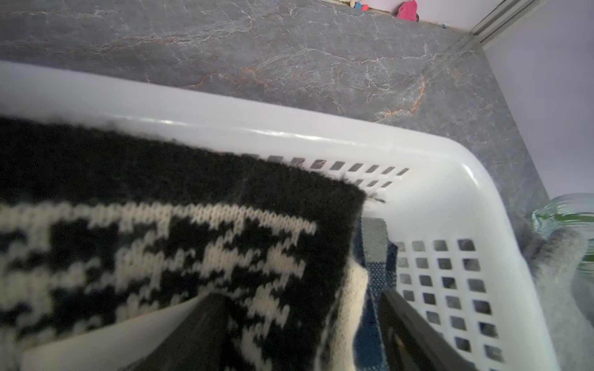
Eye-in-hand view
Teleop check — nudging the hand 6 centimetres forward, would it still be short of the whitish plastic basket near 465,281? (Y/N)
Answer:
N
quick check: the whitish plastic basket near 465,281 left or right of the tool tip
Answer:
Right
